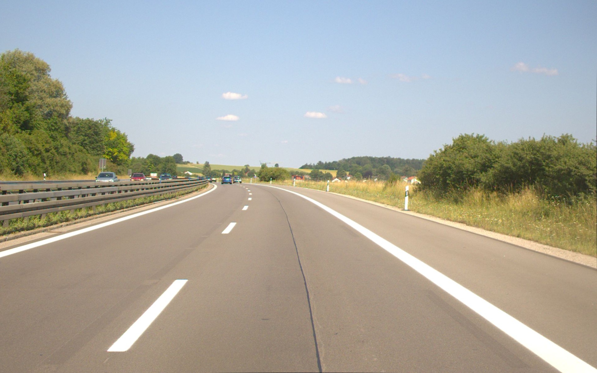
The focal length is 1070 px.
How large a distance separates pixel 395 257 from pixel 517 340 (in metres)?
9.53

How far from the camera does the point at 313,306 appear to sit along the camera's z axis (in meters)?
12.2

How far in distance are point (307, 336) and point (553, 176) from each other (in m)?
30.9

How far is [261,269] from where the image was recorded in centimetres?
1668

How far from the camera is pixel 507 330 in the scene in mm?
10461

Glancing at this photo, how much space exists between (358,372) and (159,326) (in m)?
2.92

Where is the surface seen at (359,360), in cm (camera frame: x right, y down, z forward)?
(51, 144, 867)

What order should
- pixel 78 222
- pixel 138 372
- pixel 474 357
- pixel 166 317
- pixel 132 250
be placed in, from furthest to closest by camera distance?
pixel 78 222
pixel 132 250
pixel 166 317
pixel 474 357
pixel 138 372

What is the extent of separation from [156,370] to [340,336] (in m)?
2.46

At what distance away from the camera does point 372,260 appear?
18.7 metres

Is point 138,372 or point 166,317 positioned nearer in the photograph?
point 138,372

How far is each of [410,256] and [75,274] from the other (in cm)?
665

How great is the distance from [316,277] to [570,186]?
21841mm

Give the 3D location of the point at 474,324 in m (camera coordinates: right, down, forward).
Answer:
(1.78, 1.42, 10.70)

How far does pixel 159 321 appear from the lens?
1076 cm

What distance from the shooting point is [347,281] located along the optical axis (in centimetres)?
1512

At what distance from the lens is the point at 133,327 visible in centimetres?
1032

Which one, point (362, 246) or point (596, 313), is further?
point (362, 246)

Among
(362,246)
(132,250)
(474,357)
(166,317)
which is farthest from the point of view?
(362,246)

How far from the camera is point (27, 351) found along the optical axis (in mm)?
8976

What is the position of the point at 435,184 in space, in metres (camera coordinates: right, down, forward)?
(8.47, 0.11, 65.17)

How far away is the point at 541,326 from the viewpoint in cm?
1078

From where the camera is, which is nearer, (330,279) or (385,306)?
(385,306)
